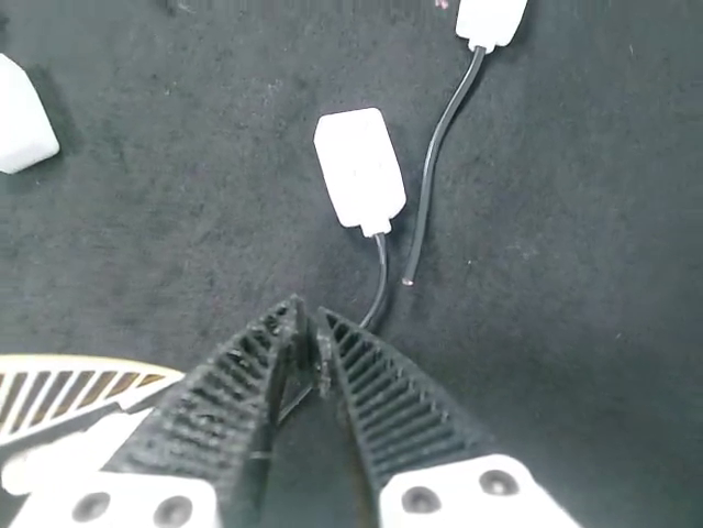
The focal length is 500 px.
**Report the point-to-point distance between the point at x=158, y=68 and the white outlet socket located at x=359, y=167.**
Roughly 11.0 cm.

**What is the distance between the camera and the white outlet socket located at x=359, y=167?**
Roughly 20.4 cm.

**Could you estimate how far the point at x=25, y=72 is from the camera?**
Roughly 23.5 cm.

**Not the pixel distance, the real one: how far is the point at x=22, y=20 from the point at x=225, y=207?**
Roughly 13.7 cm.

**Could you work out the distance between the point at x=25, y=72 and the point at x=348, y=78?**
Roughly 15.2 cm.

**What's the depth of the point at x=348, y=78 in this frame?**
Roughly 23.1 cm.

**How far is the point at x=85, y=150 to the point at x=644, y=206?**
Roughly 25.3 cm.

